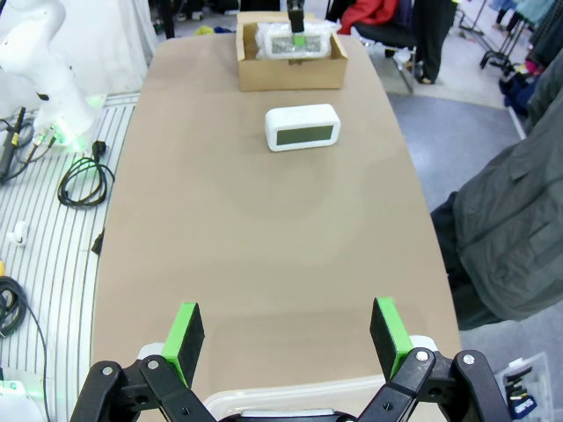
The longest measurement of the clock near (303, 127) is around 14 centimeters.
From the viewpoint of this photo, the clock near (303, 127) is 57 centimeters away.
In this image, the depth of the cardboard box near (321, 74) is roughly 67 centimeters.
